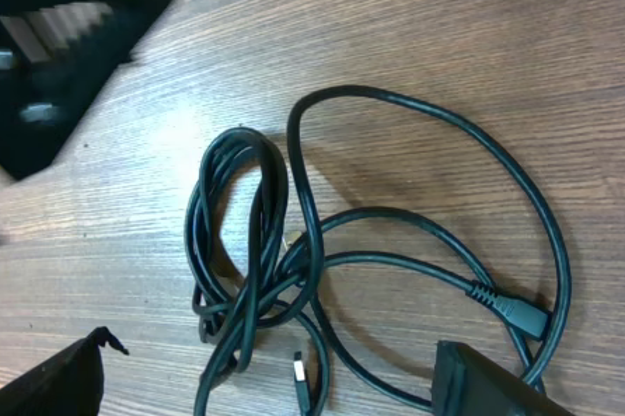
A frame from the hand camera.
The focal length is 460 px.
To place the silver-tipped plug at (x=300, y=369) at the black plug at (x=517, y=313), which direction across the image would it travel, left or right?
Right.
Does pushing the gripper 0.089 metres ahead make its fingertips overshoot the silver-tipped plug at (x=300, y=369)?
No.
moving the gripper 0.18 metres forward: do the fingertips end up past the black plug at (x=517, y=313)?
Yes.
